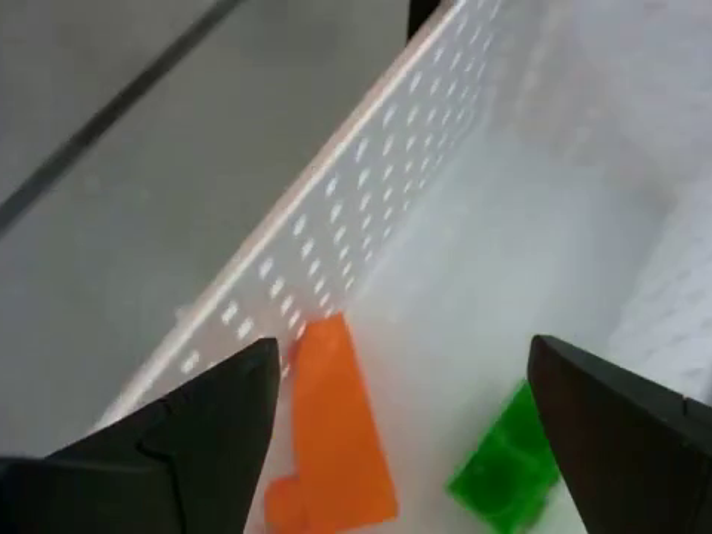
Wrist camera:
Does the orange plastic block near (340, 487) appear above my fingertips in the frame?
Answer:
No.
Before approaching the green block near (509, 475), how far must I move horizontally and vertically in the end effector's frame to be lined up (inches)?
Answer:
Aligning the claw with the green block near (509, 475) in the gripper's frame takes 2.1 inches to the right and 3.9 inches down.
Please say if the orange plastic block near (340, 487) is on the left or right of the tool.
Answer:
The side of the gripper that the orange plastic block near (340, 487) is on is the left.
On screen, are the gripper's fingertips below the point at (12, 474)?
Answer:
No.
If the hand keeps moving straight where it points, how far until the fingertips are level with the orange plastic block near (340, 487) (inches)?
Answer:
Projected onto the approach axis, the distance from the fingertips to the orange plastic block near (340, 487) comes to 2.6 inches.
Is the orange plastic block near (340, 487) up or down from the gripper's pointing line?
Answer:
In the gripper frame, the vertical direction toward the orange plastic block near (340, 487) is down.
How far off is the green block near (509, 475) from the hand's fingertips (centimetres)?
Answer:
Measured at the fingertips, my distance to the green block near (509, 475) is 13.4 centimetres.
